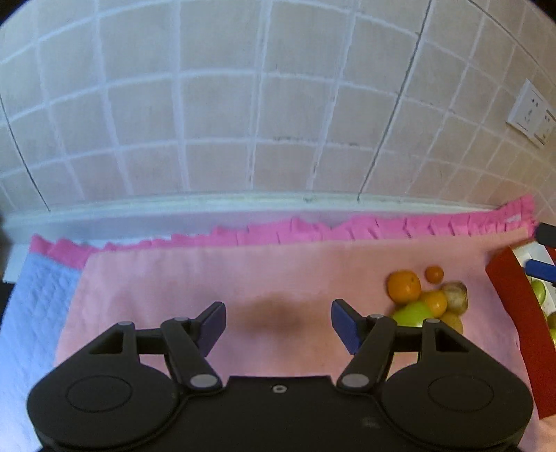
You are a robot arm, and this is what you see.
Q: Depth to the spot at pixel (299, 170), please.
A: Depth: 293 millimeters.
Q: Depth to the spot at pixel (483, 298), please.
A: Depth: 287 millimeters.
Q: Depth to the spot at pixel (464, 95), please.
A: Depth: 208 millimeters.
Q: Depth to the spot at pixel (70, 198), please.
A: Depth: 265 millimeters.
Q: Depth to the spot at pixel (82, 194), please.
A: Depth: 267 millimeters.
Q: Depth to the spot at pixel (81, 339), please.
A: Depth: 176 millimeters.
Q: what depth is the spot at pixel (206, 88) at
A: Estimated at 199 millimeters.
Q: The spot at pixel (82, 194) is how far from the spot at pixel (206, 88)?
A: approx 220 millimeters
